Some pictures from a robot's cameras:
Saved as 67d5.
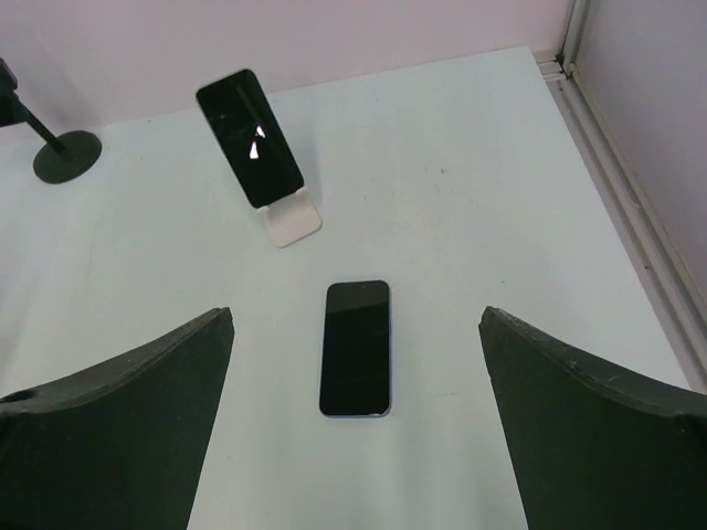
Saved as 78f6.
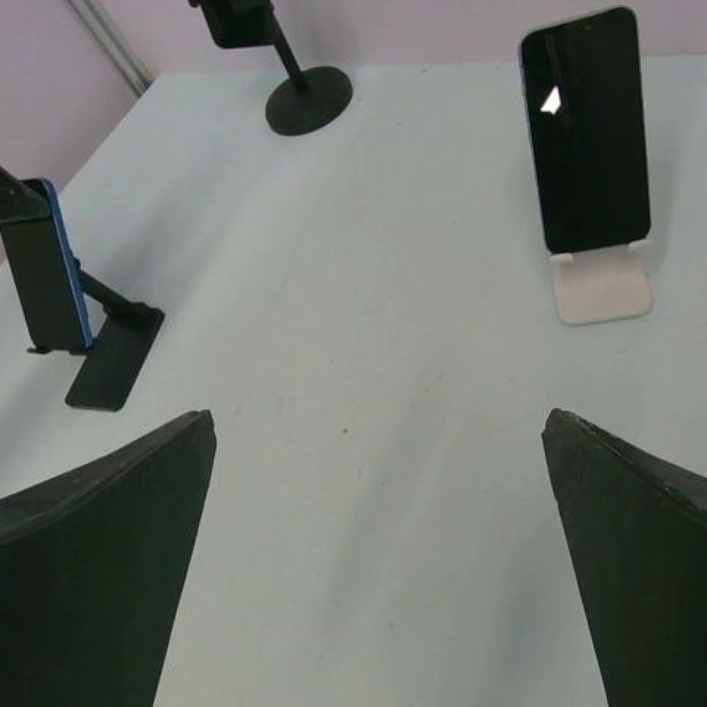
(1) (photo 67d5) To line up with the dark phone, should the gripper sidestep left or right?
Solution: Left.
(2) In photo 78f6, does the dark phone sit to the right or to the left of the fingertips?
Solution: Right.
